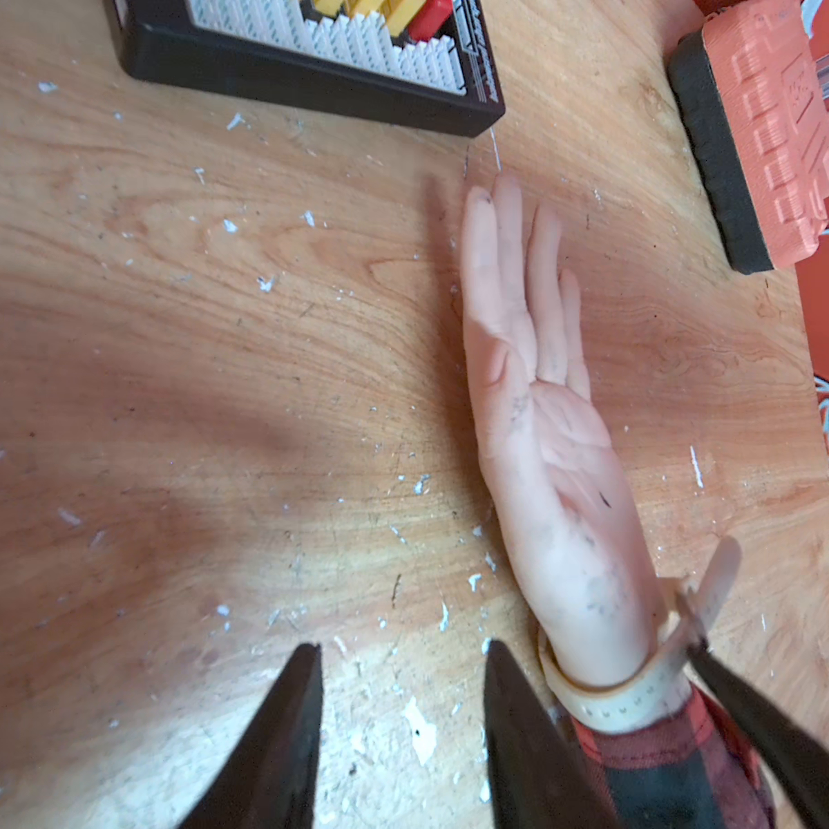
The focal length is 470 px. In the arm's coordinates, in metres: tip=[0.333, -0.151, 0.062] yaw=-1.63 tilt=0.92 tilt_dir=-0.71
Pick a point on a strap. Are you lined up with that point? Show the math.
Strap: pixel (617, 693)
Spot straight below the gripper: (297, 622)
Gap right in the picture ≈ 0.108 m
Gap up in the picture ≈ -0.032 m
Picture right, in the arm's axes = (cos(yaw), sin(yaw)) = (cos(-1.63), sin(-1.63)) = (-0.059, -0.998)
Picture up, in the arm's axes = (-sin(yaw), cos(yaw)) = (0.998, -0.059)
Move = gap right × picture right + gap up × picture up = 0.108 × (-0.059, -0.998) + (-0.032) × (0.998, -0.059) = (-0.038, -0.106) m
Goal = tip + move = (0.333, -0.151) + (-0.038, -0.106) = (0.295, -0.257) m
Length of the move = √((-0.038)² + (-0.106)²) = 0.113 m
Lined up (within 0.02 m)? 0.113 ≥ 0.02, so no
